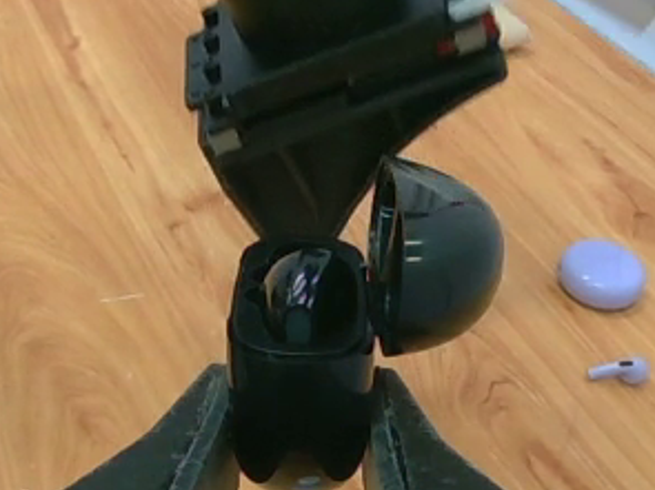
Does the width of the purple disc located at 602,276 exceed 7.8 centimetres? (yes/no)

No.

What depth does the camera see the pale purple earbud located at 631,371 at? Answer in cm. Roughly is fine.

45 centimetres.

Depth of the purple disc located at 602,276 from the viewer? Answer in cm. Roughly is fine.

49 centimetres.

